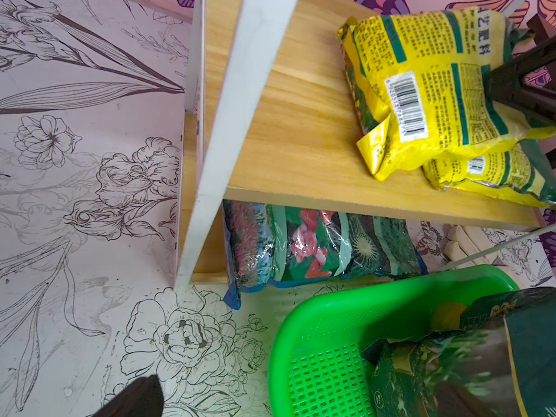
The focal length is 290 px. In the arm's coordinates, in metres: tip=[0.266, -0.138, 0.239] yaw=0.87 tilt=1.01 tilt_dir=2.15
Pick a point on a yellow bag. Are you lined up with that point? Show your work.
Yellow bag: at (422, 60)
Where the gripper would land if it went straight down: (198, 393)
Gap right in the image ≈ 0.064 m
Gap up in the image ≈ 0.159 m
Image right, in the arm's axes = (cos(yaw), sin(yaw)) = (cos(0.87), sin(0.87)) = (0.645, 0.764)
Image up, in the arm's axes = (-sin(yaw), cos(yaw)) = (-0.764, 0.645)
Move = gap right × image right + gap up × image up = 0.064 × (0.645, 0.764) + 0.159 × (-0.764, 0.645) = (-0.080, 0.151) m
Goal = tip + move = (0.266, -0.138) + (-0.080, 0.151) = (0.186, 0.013) m
Distance to move = √((-0.080)² + 0.151²) = 0.171 m
Lined up (within 0.02 m)? 0.171 ≥ 0.02, so no
